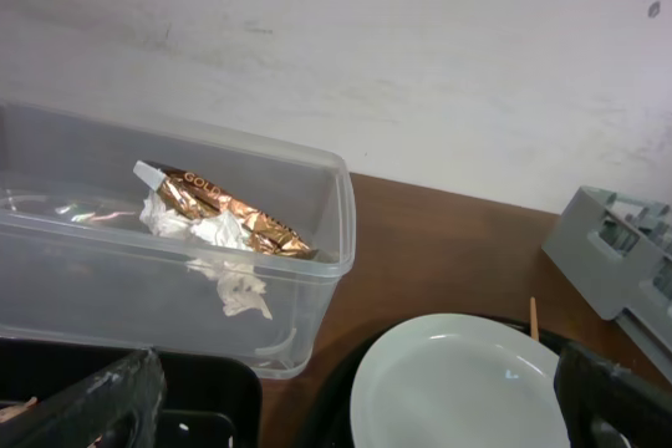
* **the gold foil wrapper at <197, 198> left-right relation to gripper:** left
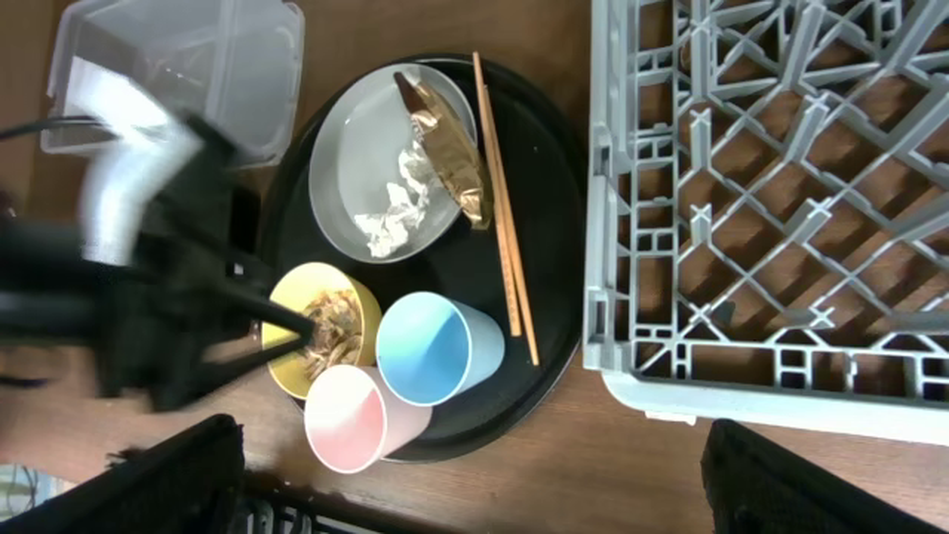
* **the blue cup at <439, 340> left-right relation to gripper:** left
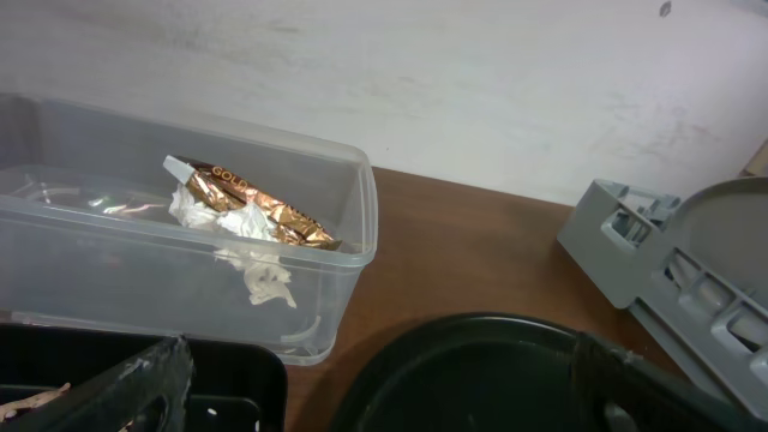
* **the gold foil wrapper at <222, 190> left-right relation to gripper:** left
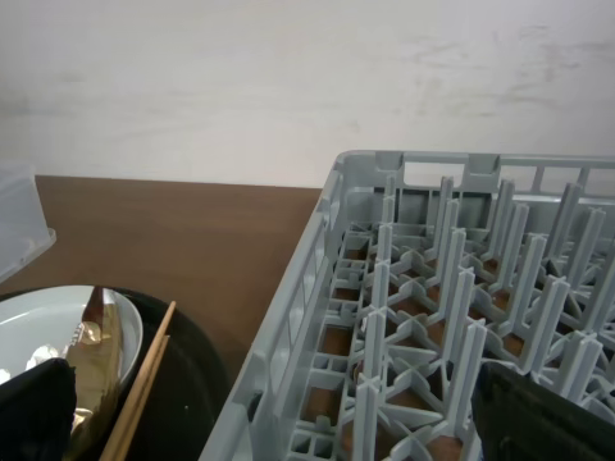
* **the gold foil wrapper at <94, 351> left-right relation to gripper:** left
